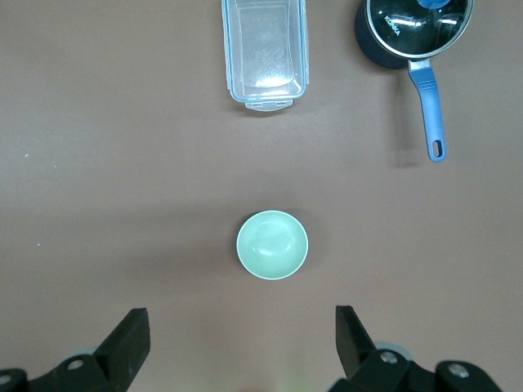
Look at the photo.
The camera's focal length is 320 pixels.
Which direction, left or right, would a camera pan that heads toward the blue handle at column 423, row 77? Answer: right
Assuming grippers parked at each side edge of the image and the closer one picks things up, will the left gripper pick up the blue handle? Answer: no
